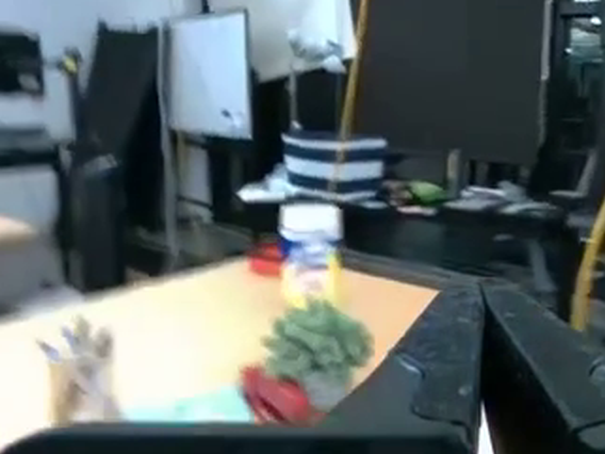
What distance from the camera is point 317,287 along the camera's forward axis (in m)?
1.177

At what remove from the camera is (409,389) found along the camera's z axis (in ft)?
0.212

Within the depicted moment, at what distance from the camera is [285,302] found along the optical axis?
1.321m

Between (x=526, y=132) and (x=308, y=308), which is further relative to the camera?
(x=526, y=132)

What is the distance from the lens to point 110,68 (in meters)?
3.848

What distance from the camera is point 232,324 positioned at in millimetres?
1201

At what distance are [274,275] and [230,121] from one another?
10.305 feet

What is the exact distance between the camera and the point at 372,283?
1451mm

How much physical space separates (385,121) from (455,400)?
10.641 feet

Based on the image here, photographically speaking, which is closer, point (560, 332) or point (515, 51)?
point (560, 332)

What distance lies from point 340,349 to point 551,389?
76.7 cm

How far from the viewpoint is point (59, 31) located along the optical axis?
3664 millimetres

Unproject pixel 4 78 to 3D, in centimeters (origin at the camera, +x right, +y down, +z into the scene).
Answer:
(-146.4, -75.1, 331.5)

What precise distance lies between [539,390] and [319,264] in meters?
1.104

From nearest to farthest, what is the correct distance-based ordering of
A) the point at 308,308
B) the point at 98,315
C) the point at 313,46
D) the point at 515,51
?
the point at 308,308 → the point at 98,315 → the point at 515,51 → the point at 313,46

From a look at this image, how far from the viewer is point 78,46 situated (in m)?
3.743

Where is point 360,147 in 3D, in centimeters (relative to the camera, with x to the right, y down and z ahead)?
(27.9, -36.9, 284.0)
